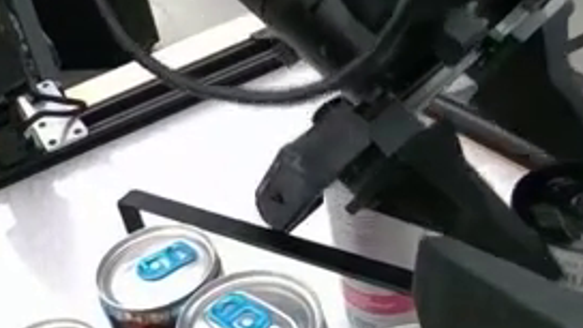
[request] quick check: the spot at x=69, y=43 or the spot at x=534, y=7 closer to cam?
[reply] spot at x=534, y=7
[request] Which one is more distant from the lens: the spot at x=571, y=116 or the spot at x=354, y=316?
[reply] spot at x=354, y=316
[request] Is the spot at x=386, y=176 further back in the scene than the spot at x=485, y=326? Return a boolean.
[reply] True
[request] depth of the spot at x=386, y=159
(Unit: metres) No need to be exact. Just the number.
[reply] 0.26
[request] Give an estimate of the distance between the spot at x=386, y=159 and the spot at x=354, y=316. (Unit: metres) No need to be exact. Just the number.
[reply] 0.21
